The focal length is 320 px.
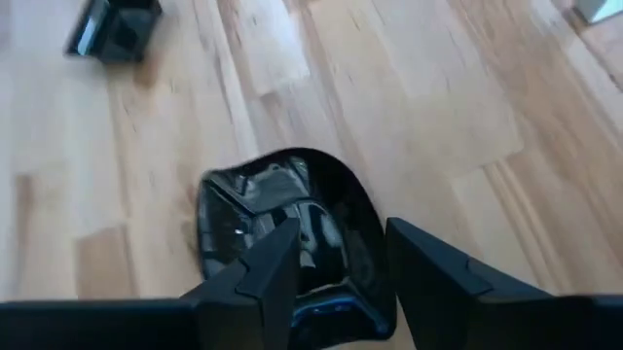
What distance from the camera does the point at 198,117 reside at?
0.202m

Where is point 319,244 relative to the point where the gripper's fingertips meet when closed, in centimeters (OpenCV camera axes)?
(-1.0, 1.1, 2.6)

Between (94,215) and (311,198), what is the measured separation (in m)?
0.154

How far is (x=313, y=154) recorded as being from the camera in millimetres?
148

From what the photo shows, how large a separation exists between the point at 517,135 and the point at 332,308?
0.120 meters

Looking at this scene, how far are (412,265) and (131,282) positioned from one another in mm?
171

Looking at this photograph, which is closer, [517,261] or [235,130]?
[517,261]

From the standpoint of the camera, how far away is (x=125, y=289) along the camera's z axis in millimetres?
183

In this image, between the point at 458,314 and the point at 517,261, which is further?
the point at 517,261

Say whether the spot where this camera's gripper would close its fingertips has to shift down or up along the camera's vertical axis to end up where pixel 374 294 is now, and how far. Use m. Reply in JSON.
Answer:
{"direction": "down", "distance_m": 0.030}

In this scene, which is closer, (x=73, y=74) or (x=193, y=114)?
(x=193, y=114)

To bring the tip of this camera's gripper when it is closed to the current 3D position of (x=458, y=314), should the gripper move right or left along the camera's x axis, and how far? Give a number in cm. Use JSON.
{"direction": "right", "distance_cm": 1.8}

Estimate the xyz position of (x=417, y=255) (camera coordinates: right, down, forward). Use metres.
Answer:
(0.025, 0.020, 0.080)

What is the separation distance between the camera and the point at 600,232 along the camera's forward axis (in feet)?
0.442

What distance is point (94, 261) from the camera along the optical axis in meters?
0.192

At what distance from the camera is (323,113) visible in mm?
181

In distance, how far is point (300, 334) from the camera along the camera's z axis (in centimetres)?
13.2

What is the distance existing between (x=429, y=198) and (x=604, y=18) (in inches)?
4.96

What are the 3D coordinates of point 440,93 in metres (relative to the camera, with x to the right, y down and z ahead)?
(0.065, -0.043, 0.168)

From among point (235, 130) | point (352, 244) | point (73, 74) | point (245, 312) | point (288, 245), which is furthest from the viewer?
point (73, 74)

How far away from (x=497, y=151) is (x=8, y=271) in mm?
306

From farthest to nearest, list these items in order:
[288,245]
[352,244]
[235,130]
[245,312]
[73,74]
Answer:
[73,74]
[235,130]
[352,244]
[288,245]
[245,312]

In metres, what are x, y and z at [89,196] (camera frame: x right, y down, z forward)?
(-0.151, 0.014, 0.206)

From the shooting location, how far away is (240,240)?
144mm

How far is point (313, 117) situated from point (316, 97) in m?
0.012

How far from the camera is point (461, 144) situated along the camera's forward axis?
0.519 feet

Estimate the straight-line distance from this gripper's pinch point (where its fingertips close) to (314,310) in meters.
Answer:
0.044
